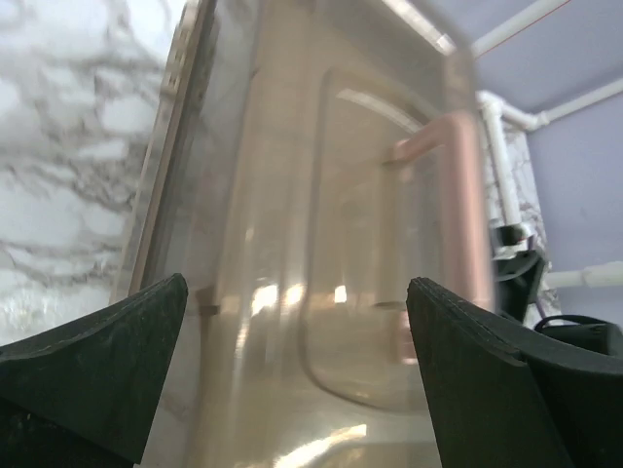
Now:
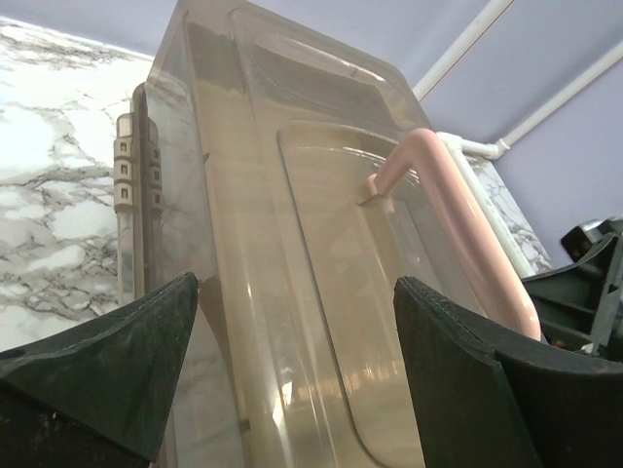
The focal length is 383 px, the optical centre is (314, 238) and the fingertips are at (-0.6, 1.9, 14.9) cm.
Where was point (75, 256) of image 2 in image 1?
[120, 150]
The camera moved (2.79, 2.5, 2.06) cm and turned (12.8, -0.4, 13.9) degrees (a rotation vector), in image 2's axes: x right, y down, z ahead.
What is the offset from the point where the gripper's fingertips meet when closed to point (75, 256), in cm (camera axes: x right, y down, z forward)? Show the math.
In image 1: (120, 150)
Lens distortion: small
With the camera's turn undone = (120, 150) rotated by (-12.8, 0.4, -13.9) degrees = (121, 284)
Shift in x = 121 - 75 = 46 px
Pixels from centre = 121 - 314 = -193 px
Depth = (focal length * move right - pixels from centre * move ahead) / shift = (383 * 2.79 - (-193) * 2.06) / 46 = (1068.57 - (-397.58)) / 46 = 1466.15 / 46 = 31.9 cm
Right of the camera ≈ -20.1 cm
Down from the camera ≈ 1.5 cm
Offset = (right, down, depth) - fingertips = (-20.1, 1.5, 31.9) - (-0.6, 1.9, 14.9) = (-19.5, -0.4, 17.0) cm
Is that point where the fingertips would close? no
